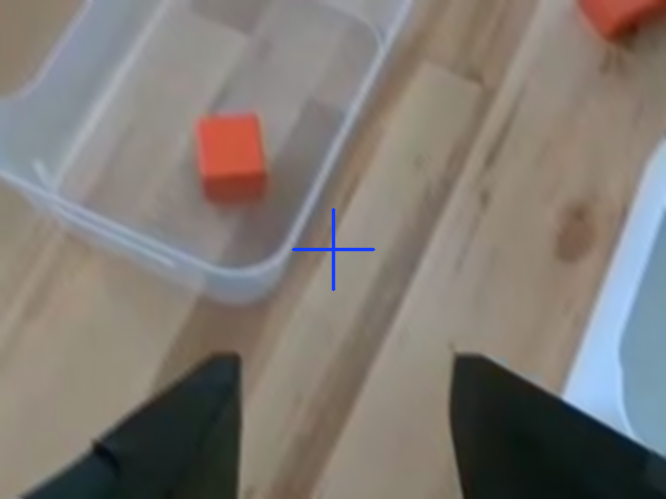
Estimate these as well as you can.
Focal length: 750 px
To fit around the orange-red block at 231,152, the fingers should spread 3.1 cm.
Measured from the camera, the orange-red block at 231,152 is 34.5 cm away.
